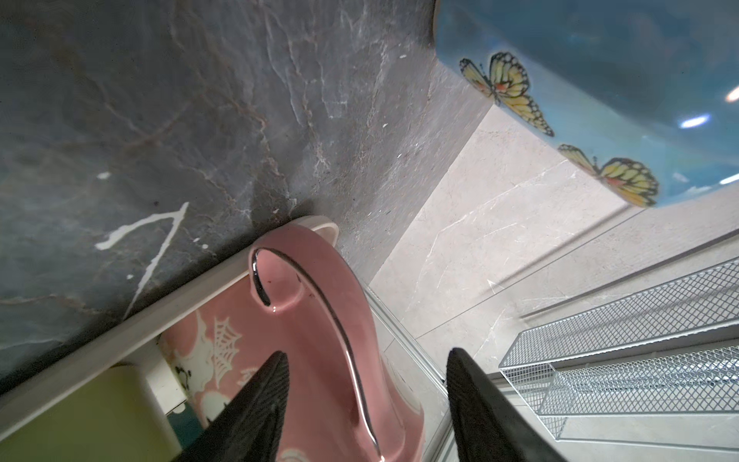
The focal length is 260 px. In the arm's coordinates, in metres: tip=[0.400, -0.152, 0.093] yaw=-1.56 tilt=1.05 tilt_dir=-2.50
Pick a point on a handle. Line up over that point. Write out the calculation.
Handle: at (311, 287)
Going straight down, the gripper lands at: (359, 359)
Gap right in the image ≈ 0.005 m, after correcting for the viewing angle (in raw pixels, the point is left of the landing spot)
Gap up in the image ≈ 0.012 m
Image right, in the arm's axes = (cos(yaw), sin(yaw)) = (cos(-1.56), sin(-1.56)) = (0.011, -1.000)
Image up, in the arm's axes = (-sin(yaw), cos(yaw)) = (1.000, 0.011)
Move = gap right * image right + gap up * image up = 0.005 * (0.011, -1.000) + 0.012 * (1.000, 0.011) = (0.012, -0.005) m
Goal = tip + move = (0.400, -0.152) + (0.012, -0.005) = (0.412, -0.157) m
Distance to move = sqrt(0.012^2 + (-0.005)^2) = 0.013 m
Lined up already (within 0.02 m)? 0.013 < 0.02, so yes
